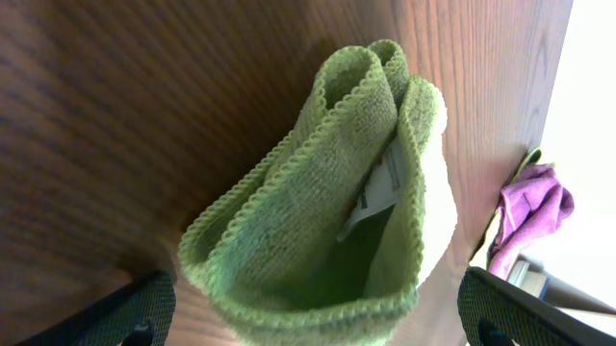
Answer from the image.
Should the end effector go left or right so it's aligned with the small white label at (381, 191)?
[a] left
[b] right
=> [b] right
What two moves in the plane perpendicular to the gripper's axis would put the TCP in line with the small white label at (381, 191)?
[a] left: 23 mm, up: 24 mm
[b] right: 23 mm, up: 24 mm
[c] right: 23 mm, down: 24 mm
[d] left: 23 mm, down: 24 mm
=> [b] right: 23 mm, up: 24 mm
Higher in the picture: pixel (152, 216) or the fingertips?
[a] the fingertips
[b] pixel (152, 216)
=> [b] pixel (152, 216)
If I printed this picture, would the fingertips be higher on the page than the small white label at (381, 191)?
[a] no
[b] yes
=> [a] no
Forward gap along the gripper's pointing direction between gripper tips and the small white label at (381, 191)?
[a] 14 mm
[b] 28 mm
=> [a] 14 mm
